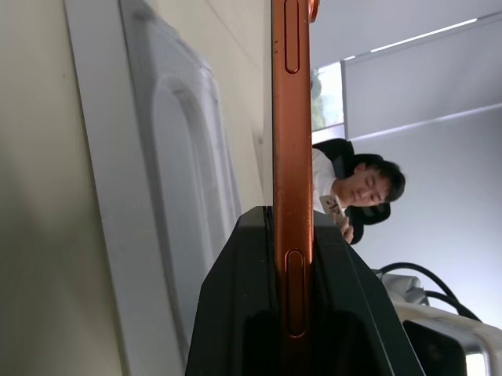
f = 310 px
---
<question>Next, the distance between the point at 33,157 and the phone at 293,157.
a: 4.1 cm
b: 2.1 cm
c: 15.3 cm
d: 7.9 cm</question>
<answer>d</answer>
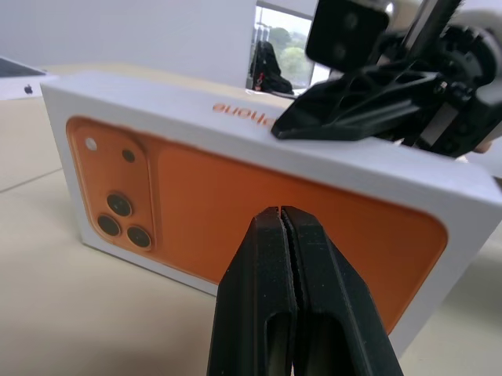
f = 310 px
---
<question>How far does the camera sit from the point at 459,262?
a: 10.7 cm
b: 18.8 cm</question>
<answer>a</answer>
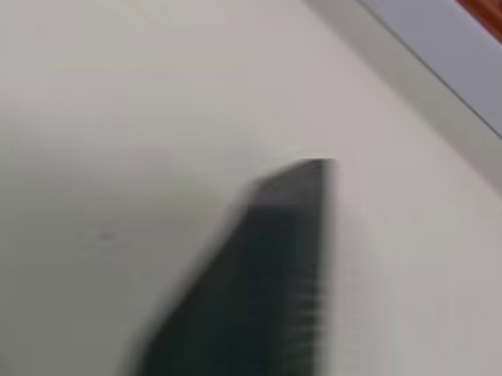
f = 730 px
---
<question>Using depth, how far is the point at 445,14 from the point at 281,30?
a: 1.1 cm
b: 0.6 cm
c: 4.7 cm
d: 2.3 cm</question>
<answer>c</answer>
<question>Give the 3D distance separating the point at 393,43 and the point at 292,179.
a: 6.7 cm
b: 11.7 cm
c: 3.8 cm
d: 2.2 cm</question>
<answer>b</answer>
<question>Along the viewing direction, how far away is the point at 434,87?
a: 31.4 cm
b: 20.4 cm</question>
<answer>b</answer>
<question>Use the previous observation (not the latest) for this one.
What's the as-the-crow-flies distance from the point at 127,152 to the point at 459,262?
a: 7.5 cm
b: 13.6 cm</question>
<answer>b</answer>
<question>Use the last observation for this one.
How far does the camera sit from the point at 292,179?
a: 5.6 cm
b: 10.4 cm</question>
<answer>b</answer>
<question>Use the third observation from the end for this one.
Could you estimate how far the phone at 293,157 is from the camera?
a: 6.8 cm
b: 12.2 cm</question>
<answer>a</answer>
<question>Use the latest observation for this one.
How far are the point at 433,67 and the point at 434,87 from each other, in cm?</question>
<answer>0.7 cm</answer>
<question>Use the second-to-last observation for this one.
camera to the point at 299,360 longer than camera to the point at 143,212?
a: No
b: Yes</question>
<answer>a</answer>
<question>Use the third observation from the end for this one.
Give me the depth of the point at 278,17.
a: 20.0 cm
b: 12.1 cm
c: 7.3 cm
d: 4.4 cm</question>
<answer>c</answer>
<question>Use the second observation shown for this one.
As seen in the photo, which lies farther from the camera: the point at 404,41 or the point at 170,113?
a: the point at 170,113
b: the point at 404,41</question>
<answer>b</answer>
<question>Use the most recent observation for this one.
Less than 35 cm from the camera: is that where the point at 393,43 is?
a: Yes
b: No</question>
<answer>a</answer>
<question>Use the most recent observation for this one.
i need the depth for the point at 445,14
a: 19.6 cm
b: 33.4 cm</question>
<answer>a</answer>
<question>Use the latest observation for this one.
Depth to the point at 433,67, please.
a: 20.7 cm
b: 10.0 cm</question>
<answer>a</answer>
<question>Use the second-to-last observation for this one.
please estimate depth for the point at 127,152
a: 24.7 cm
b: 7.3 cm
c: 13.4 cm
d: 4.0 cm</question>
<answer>c</answer>
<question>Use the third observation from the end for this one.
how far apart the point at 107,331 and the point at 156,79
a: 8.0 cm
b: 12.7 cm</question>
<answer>b</answer>
